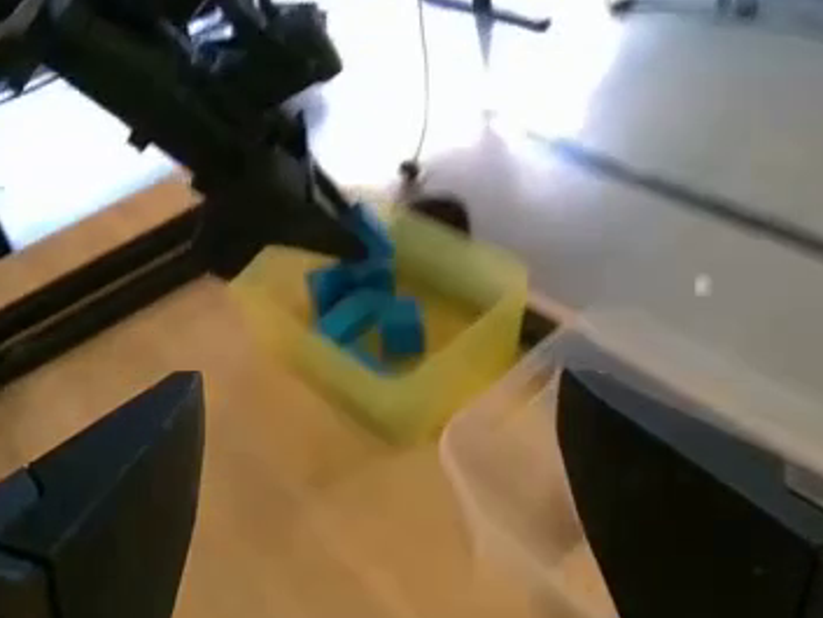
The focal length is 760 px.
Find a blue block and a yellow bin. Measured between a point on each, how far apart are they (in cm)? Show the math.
Blue block: pixel (404, 339), depth ≈ 51.5 cm
Yellow bin: pixel (460, 276), depth ≈ 52.8 cm
Gap across the image ≈ 5.9 cm
Depth gap = 52.8 - 51.5 = 1.3 cm
Distance = sqrt(gap across the image^2 + depth gap^2) = sqrt(5.9^2 + 1.3^2) = 6.0 cm
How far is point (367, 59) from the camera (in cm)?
322.9
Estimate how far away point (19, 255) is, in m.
0.733
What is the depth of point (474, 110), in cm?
267.2
